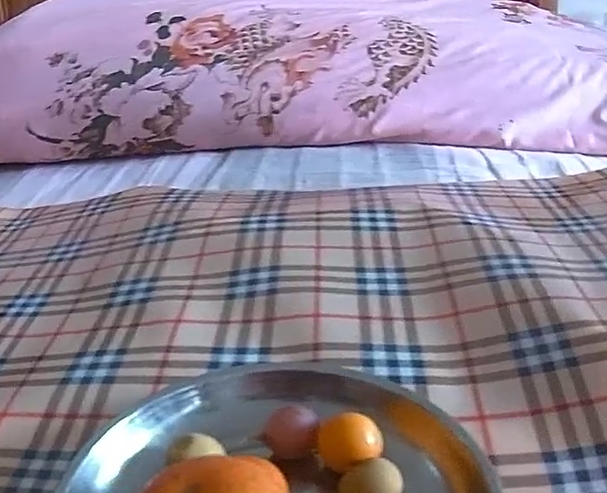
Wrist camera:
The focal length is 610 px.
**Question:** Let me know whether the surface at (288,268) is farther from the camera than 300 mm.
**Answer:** yes

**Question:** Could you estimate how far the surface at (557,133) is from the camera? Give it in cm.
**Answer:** 87.3 cm

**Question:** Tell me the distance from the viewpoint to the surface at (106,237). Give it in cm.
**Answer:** 60.1 cm

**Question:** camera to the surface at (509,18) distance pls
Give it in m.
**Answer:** 1.162 m

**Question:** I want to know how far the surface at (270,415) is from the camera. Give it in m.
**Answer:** 0.339 m

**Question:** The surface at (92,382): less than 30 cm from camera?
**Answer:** no

